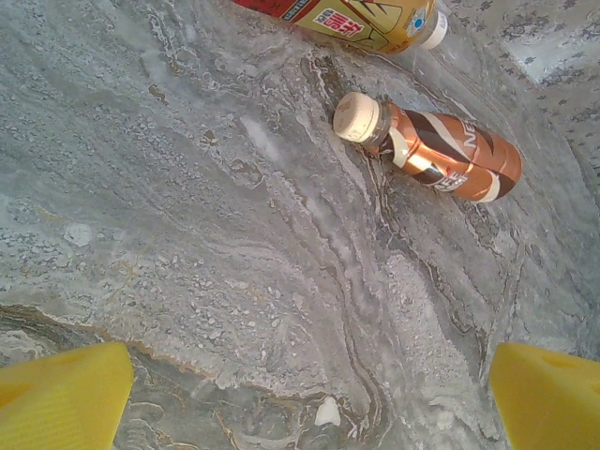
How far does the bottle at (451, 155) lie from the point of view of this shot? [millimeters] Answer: 266 mm.
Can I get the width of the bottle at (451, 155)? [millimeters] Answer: 51 mm.
